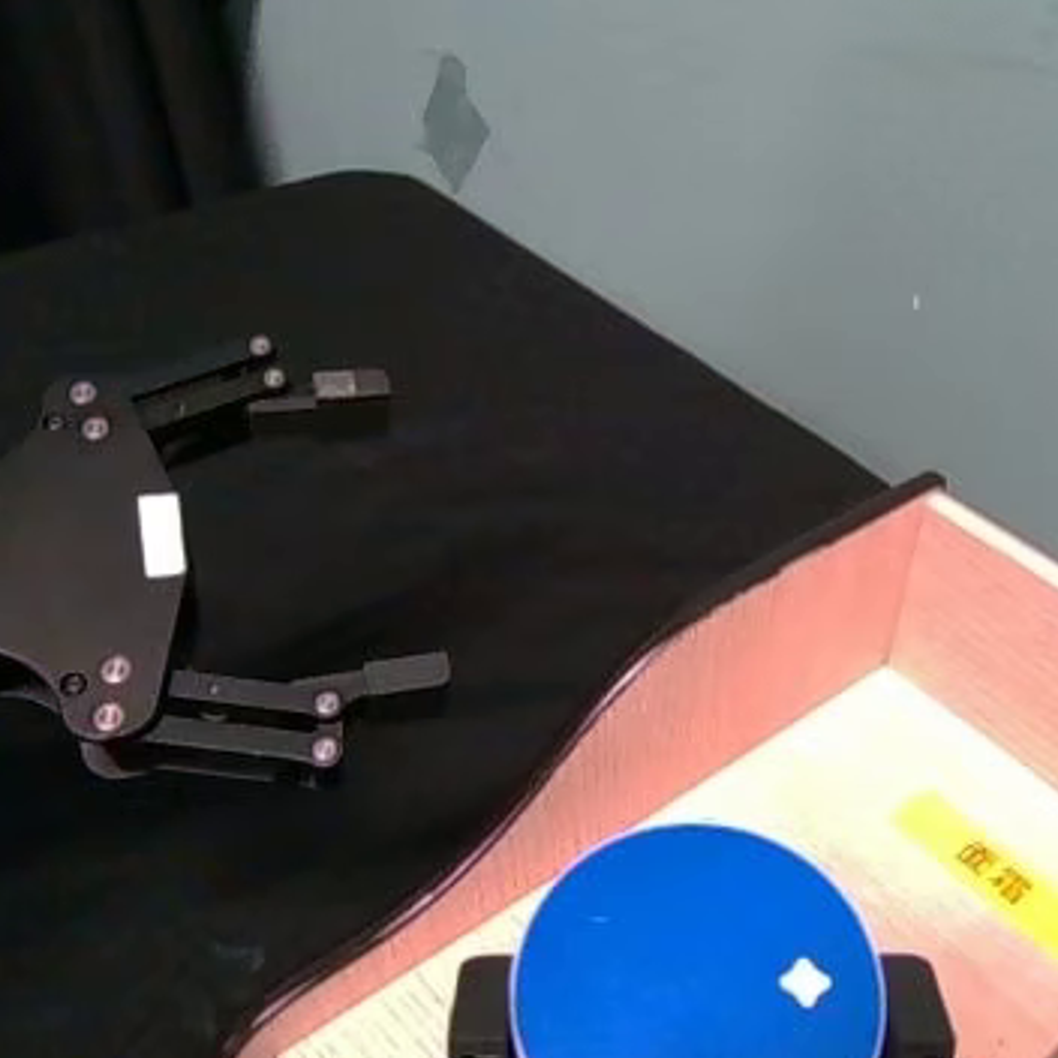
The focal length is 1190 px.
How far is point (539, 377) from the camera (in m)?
0.558
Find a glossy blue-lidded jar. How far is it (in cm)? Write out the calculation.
Position in the image: (698, 975)
Endpoints: (512, 1017), (882, 1017)
Size in the image = 882 − 512 = 370 px
Actual size ≈ 4.6 cm
Depth = focal length × actual size ÷ size in the image = 1190 × 4.6 ÷ 370 = 14.8 cm
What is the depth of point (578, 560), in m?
0.459
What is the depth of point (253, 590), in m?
0.444
